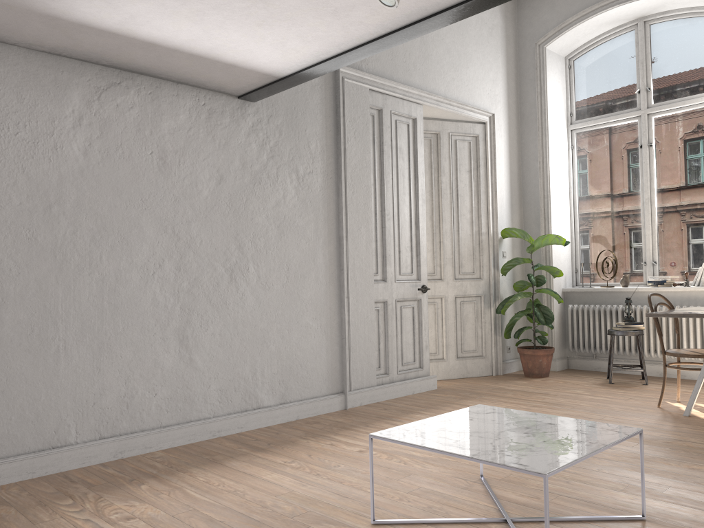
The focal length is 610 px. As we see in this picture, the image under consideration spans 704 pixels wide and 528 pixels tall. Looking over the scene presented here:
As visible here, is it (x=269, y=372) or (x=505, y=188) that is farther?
(x=505, y=188)

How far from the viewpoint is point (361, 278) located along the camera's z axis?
5.37 metres

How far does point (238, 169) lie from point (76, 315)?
5.10 feet

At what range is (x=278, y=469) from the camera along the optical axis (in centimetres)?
350

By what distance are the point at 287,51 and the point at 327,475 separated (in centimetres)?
248

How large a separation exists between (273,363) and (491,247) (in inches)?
124

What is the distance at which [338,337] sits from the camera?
16.9ft

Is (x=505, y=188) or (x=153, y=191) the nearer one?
(x=153, y=191)

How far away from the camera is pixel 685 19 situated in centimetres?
645

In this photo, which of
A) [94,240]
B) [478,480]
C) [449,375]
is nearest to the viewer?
[478,480]

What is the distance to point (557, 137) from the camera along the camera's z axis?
718 cm

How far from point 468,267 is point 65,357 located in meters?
4.32

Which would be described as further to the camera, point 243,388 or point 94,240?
point 243,388

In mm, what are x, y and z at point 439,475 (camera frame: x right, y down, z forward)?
(479, 1126, 3329)

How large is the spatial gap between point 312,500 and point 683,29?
247 inches

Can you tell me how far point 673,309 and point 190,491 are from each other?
4.02 meters

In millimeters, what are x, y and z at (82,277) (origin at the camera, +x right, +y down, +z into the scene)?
(-1636, 50, 3706)

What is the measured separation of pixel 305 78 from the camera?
13.5 feet

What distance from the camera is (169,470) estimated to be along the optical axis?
3534mm

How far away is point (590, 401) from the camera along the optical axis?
5.20 meters

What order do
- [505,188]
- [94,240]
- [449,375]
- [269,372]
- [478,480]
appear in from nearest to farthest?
[478,480] → [94,240] → [269,372] → [449,375] → [505,188]

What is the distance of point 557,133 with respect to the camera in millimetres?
7176

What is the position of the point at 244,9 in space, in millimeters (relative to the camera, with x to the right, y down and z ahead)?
(-545, -1317, 3089)
